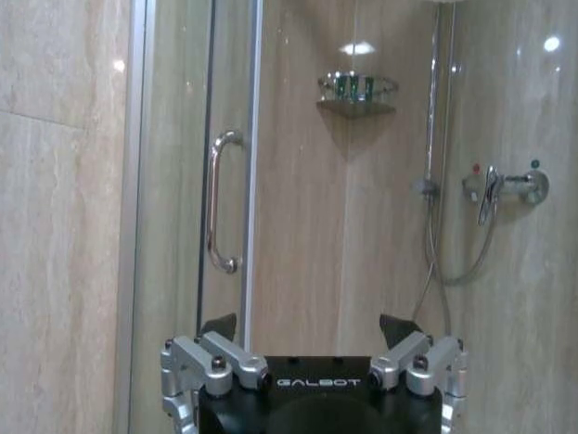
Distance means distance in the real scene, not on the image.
est. distance point (337, 209) to point (42, 208) - 901mm
measured depth of point (113, 271) - 705mm
point (494, 215) distance from lens - 860mm
sensor-to-point (42, 208) distance - 623mm
lens-to-point (59, 287) distance - 644mm
more distant of point (337, 209) / point (283, 15) - Point (337, 209)
